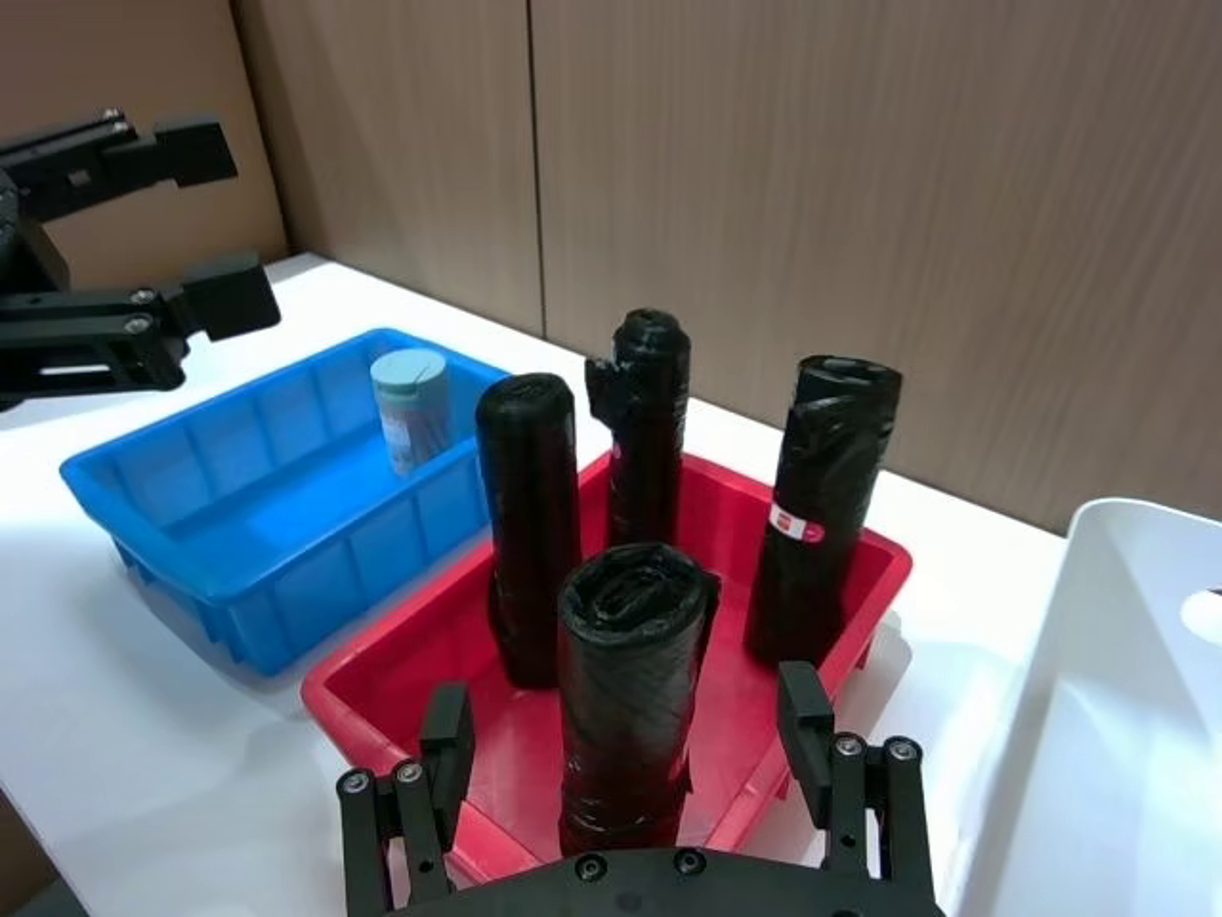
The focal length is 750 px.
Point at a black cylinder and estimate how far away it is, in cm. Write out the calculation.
Position in the image: (629, 690)
Endpoints: (562, 700), (694, 700)
Span in pixels = 694 − 562 = 132 px
Real span ≈ 4.1 cm
Distance from the camera = focal length × real span ÷ span in pixels = 750 × 4.1 ÷ 132 = 23.3 cm
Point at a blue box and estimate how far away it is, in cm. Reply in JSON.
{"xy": [210, 499], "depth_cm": 49.7}
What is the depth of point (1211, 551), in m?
0.33
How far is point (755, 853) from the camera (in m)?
0.32
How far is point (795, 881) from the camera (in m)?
0.11
